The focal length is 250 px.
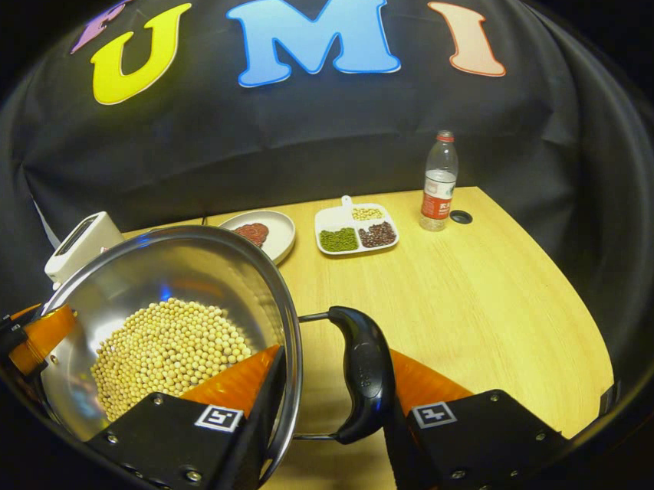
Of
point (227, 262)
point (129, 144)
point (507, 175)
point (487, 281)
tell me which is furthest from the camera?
point (507, 175)

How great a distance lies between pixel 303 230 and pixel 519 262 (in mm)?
456

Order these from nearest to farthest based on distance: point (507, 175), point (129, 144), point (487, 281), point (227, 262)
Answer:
point (227, 262) < point (487, 281) < point (129, 144) < point (507, 175)

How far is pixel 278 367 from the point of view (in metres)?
0.107

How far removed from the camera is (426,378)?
9.0cm

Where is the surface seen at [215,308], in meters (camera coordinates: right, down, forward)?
(-0.100, 0.066, 0.199)

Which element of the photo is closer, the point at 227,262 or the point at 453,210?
the point at 227,262

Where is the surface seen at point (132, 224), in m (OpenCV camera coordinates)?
(-0.604, -0.074, 0.584)

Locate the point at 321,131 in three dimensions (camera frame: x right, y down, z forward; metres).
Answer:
(-0.011, -0.283, 0.486)

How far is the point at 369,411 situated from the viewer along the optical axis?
3.08 inches

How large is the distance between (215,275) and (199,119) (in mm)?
453

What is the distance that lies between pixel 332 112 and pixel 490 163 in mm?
456

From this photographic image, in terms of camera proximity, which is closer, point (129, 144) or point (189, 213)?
point (129, 144)

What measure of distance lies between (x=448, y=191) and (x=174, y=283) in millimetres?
455

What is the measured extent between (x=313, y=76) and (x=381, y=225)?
388mm

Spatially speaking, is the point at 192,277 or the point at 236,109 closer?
the point at 192,277

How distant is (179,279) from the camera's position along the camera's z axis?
207mm

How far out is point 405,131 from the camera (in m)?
0.492

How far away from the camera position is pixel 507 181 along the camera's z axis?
55.5cm

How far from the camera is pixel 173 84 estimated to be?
0.347m

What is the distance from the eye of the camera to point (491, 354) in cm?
24.8

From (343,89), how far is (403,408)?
56.5 cm

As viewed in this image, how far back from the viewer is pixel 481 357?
0.815 ft
